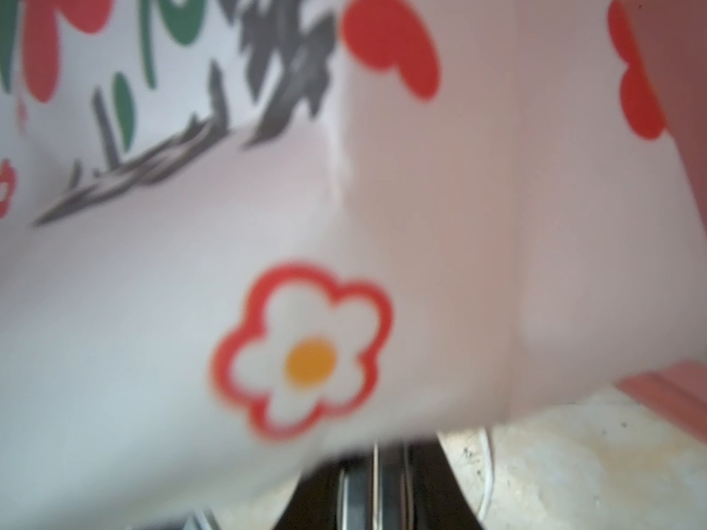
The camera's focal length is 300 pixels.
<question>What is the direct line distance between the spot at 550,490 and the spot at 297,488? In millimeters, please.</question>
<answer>136</answer>
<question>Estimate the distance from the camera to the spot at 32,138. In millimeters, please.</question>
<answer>93</answer>
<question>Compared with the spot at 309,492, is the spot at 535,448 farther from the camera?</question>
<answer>Yep.</answer>
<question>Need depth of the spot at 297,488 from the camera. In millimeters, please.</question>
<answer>66</answer>
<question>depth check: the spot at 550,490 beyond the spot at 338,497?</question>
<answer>Yep.</answer>
